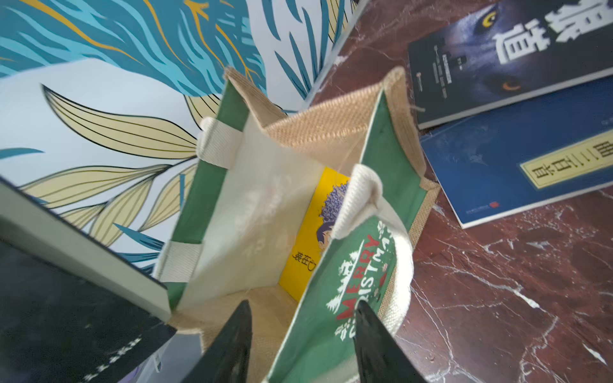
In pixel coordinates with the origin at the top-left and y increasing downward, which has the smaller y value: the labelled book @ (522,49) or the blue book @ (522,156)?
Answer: the labelled book
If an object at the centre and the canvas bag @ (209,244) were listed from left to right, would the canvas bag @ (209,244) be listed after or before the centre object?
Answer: before
